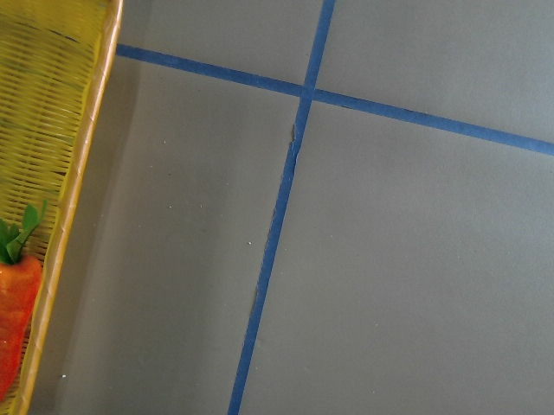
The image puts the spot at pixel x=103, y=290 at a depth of 35.7 cm.
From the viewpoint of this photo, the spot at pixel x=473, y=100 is 34.3 cm away.
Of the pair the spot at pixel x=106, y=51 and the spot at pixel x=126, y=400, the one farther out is the spot at pixel x=126, y=400.
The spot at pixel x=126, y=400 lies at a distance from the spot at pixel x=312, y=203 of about 24.7 cm.
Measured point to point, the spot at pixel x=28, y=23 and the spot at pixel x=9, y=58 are 3.3 cm apart.
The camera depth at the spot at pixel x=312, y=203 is 35.2 cm.
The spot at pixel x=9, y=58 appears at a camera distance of 33.6 cm.
